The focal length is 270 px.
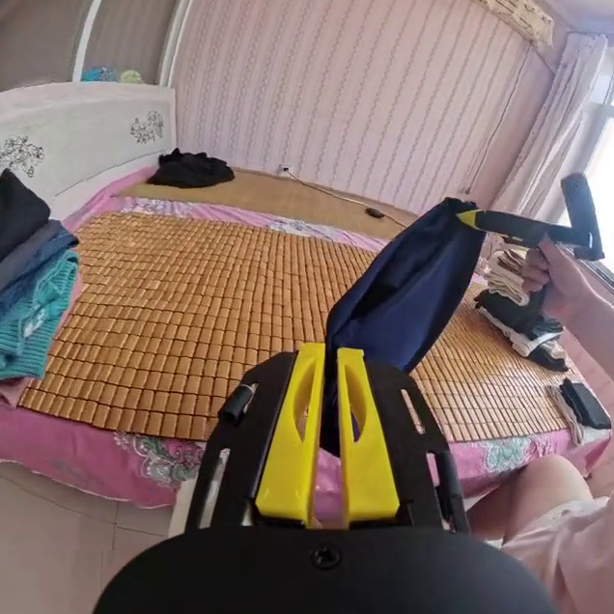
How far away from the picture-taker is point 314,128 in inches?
75.95

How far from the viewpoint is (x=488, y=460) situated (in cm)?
49.7

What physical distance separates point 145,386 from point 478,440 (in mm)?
748

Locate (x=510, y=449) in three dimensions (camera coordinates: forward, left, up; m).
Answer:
(0.518, -0.532, -0.363)

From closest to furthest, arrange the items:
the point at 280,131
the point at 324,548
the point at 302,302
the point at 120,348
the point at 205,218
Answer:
the point at 324,548 → the point at 120,348 → the point at 302,302 → the point at 205,218 → the point at 280,131

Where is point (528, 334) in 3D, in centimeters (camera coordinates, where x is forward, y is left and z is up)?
(84.3, -87.1, -8.4)

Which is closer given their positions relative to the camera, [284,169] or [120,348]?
[120,348]

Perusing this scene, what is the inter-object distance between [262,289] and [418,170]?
6.880ft

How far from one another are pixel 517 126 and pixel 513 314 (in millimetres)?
2228

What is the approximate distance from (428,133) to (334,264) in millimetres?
1824

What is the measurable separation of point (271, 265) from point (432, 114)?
81.28 inches

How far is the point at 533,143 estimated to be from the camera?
1646 millimetres

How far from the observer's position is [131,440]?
38.4cm

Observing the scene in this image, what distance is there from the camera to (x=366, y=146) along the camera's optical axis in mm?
2028

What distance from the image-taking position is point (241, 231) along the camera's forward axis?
3.582 feet

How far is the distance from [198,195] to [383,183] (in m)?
1.59

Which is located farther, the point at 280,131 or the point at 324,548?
the point at 280,131

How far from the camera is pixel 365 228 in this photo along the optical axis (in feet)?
5.04

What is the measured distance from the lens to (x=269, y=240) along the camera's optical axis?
1082 mm

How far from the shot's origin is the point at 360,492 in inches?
2.26

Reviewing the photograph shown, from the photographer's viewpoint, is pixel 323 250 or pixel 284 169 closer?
pixel 323 250

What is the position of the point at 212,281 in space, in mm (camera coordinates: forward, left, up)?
(774, 274, 78)

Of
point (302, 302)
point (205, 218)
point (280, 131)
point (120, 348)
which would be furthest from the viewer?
point (280, 131)
